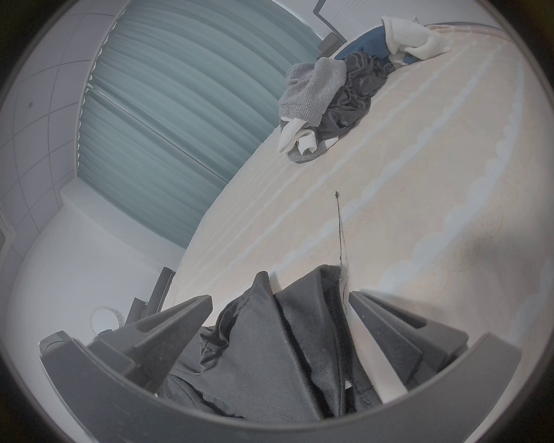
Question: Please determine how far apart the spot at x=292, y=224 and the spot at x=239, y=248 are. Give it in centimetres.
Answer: Somewhere around 14.4 centimetres.

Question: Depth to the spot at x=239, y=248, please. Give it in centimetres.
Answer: It's 29.5 centimetres away.

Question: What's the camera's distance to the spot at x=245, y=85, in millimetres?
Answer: Estimated at 1051 millimetres.

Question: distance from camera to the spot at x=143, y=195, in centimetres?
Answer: Looks like 164.0 centimetres.

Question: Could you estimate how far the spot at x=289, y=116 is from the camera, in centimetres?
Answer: 21.6 centimetres from the camera.

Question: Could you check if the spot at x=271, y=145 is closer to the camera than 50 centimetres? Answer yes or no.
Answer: no

